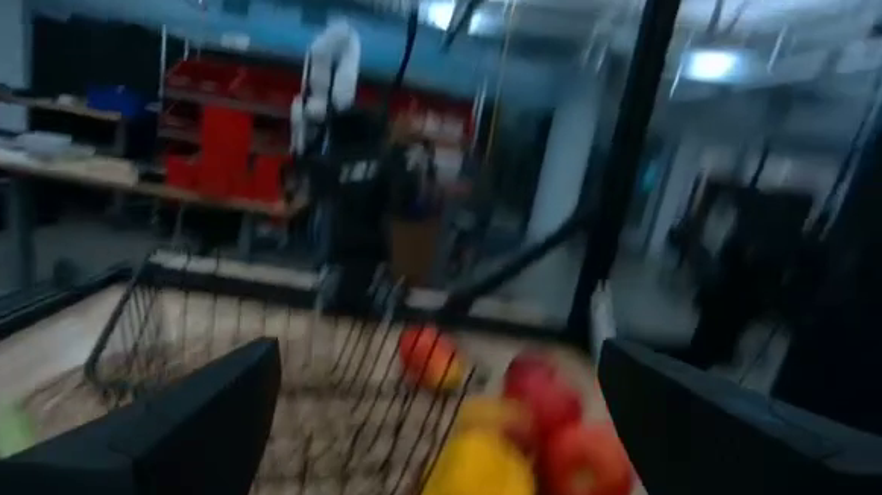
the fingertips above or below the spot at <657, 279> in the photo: below
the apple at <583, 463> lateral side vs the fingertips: right
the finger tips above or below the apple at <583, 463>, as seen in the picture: above
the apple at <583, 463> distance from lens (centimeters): 38
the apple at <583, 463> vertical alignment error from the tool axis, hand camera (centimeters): 21 down
